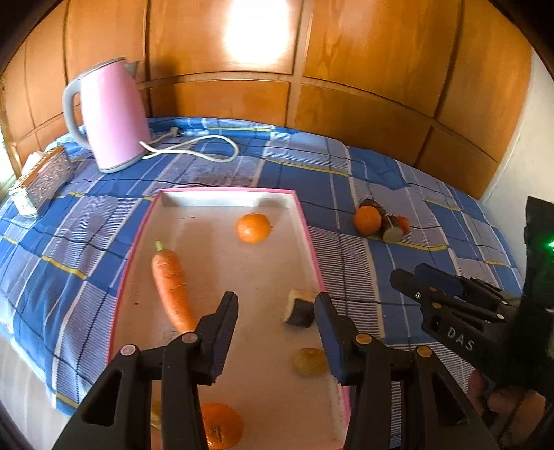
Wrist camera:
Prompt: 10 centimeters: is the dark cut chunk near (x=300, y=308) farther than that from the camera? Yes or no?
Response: yes

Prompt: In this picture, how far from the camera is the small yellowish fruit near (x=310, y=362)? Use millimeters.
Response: Depth: 146 millimeters.

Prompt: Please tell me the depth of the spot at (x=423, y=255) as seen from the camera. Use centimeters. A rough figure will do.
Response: 28 centimeters or so.

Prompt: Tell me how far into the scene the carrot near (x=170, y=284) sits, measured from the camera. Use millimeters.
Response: Maybe 168 millimeters.

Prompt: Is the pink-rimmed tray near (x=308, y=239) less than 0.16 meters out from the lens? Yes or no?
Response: no

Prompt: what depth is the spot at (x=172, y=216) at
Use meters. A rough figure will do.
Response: About 0.26 meters.

